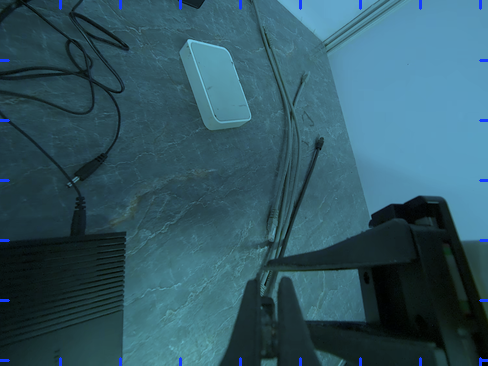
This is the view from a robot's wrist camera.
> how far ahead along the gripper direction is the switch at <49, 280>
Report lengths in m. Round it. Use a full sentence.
The switch at <49, 280> lies ahead of the gripper tips, along the gripper axis, by 0.03 meters.
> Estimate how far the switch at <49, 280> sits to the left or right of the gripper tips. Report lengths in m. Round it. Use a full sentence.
The lateral move that lines the hand up with the switch at <49, 280> is 0.13 meters to the left.
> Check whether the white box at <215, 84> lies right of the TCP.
no
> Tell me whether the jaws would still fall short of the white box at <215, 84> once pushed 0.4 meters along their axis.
no
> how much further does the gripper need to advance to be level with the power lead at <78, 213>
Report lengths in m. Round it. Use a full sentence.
Moving straight along its axis, the tool tip reaches the level of the power lead at <78, 213> after 0.07 meters.
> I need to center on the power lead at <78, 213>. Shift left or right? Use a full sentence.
To line up with the power lead at <78, 213>, the gripper must shift left.
